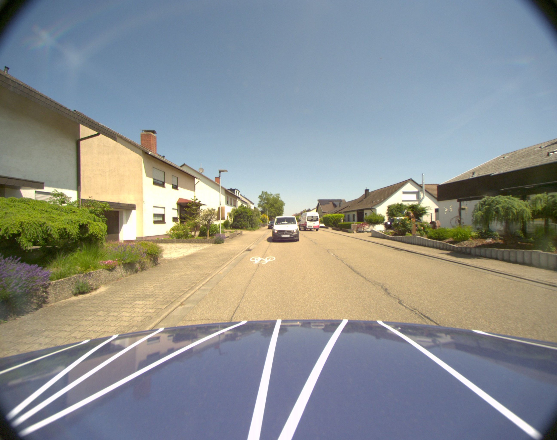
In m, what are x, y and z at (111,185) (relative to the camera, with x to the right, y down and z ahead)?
(-11.04, -2.43, 12.83)

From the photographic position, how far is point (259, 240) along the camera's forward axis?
53.3 ft

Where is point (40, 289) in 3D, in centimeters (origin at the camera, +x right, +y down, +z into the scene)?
(-401, 113, 328)

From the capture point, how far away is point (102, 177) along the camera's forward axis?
12808 mm

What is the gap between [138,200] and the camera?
1280 centimetres

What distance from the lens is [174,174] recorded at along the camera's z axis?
54.5 ft

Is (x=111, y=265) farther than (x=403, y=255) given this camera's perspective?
No

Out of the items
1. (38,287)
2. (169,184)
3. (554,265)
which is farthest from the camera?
(169,184)

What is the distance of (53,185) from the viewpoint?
8267 mm

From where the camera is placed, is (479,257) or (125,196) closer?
(479,257)

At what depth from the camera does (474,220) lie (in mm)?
7845

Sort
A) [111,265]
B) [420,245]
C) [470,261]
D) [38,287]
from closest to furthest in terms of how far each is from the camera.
[38,287]
[111,265]
[470,261]
[420,245]

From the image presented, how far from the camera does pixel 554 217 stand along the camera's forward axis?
6.87 meters

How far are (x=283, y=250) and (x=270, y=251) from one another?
2.39 ft

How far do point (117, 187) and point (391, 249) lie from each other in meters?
17.4

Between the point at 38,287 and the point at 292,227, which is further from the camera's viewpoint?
the point at 292,227

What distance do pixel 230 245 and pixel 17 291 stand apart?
1013cm

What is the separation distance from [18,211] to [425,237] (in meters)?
17.8

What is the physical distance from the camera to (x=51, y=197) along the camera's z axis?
822 centimetres

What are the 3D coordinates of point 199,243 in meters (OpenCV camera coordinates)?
(-5.13, 1.35, 12.59)

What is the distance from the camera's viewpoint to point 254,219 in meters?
30.5

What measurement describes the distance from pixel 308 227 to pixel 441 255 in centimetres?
1732

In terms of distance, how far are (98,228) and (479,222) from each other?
13166 millimetres
